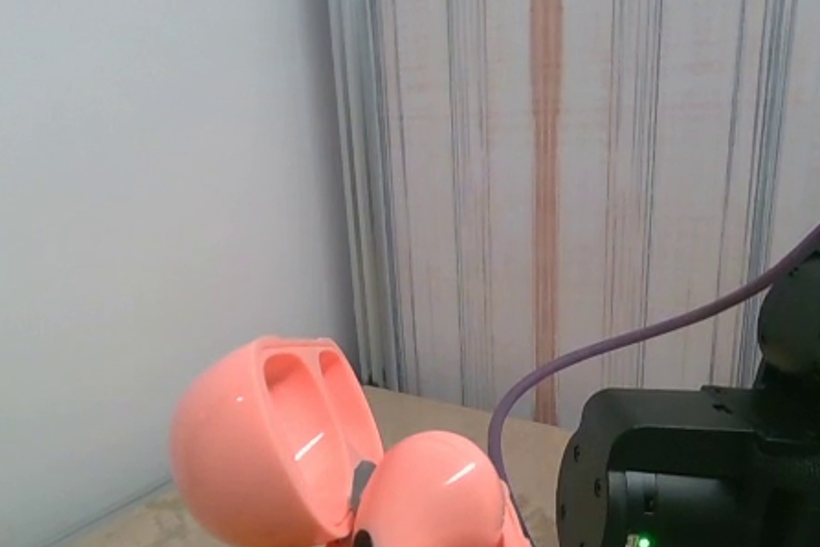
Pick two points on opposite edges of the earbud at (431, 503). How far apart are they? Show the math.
Actual size ≈ 1.4 cm
Edge pixels: (358, 503), (503, 503)
Size in the image = 503 − 358 = 145 px
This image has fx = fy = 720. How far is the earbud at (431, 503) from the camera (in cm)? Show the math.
Distance = focal length × actual size / size in the image = 720 × 1.4 / 145 = 7.0 cm
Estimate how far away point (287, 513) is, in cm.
6.4
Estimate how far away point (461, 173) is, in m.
0.857
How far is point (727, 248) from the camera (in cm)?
71.2
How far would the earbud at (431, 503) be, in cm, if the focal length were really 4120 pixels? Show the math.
Distance = focal length × actual size / size in the image = 4120 × 1.4 / 145 = 39.8 cm
